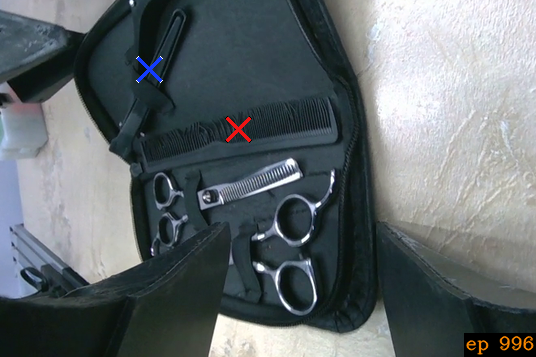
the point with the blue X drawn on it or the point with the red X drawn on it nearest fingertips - The point with the red X drawn on it
